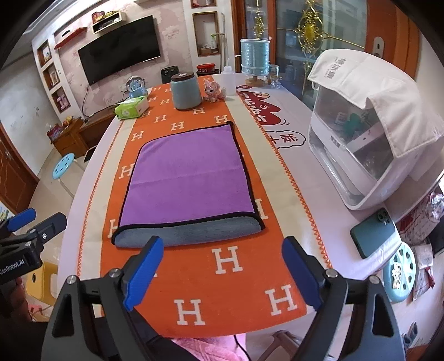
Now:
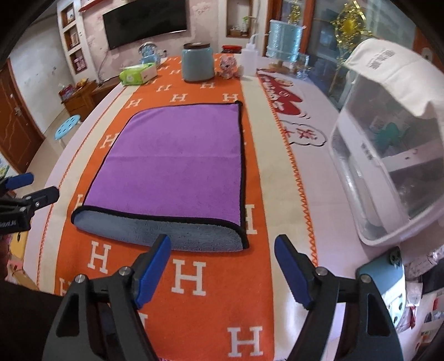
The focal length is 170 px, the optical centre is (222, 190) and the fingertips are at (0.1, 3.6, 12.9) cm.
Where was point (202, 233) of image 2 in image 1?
[230, 224]
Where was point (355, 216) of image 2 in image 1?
[339, 191]
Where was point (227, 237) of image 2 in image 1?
[248, 223]
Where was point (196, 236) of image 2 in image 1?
[226, 227]
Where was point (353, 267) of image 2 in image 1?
[348, 229]
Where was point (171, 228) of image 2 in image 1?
[206, 226]
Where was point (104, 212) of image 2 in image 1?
[144, 227]
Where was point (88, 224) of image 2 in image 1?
[131, 240]
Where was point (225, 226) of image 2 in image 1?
[245, 216]
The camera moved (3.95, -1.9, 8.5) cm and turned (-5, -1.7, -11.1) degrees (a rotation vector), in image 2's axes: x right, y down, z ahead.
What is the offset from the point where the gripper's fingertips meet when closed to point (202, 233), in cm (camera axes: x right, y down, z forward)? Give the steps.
Match in image 1: (230, 224)
Lens distortion: small
Corrected for the turn = (230, 224) rotated by (5, 1.7, 11.1) degrees = (230, 210)
Parallax in x = 230 − 202 = 28 px
Pixels from centre = 230 − 222 = 8 px
Depth = (focal length × move right − pixels from centre × move ahead) / parallax = (170 × 3.95 − 8 × 8.5) / 28 = (671.5 − 68) / 28 = 603.5 / 28 = 21.6 cm
Right of the camera = (x − centre x) × depth / focal length = (202 − 222) × 21.6 / 170 = -2.5 cm
Down from the camera = (y − centre y) × depth / focal length = (233 − 190) × 21.6 / 170 = 5.5 cm
From the fingertips = (right, down, depth) − fingertips = (-2.5, 5.5, 21.6) − (0.1, 3.6, 12.9) = (-2.6, 1.9, 8.7) cm
If I closed now, would that point be between the fingertips? no
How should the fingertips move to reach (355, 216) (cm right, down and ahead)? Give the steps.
Match in image 1: (339, 191)
Lens distortion: too large to triangulate
Depth ≈ 23.4 cm
Right of the camera ≈ 23.7 cm
Down from the camera ≈ 4.6 cm
From the fingertips = (right, down, depth) − fingertips = (23.7, 4.6, 23.4) − (0.1, 3.6, 12.9) = (23.6, 1.0, 10.5) cm
If I closed now, would that point be between the fingertips? no
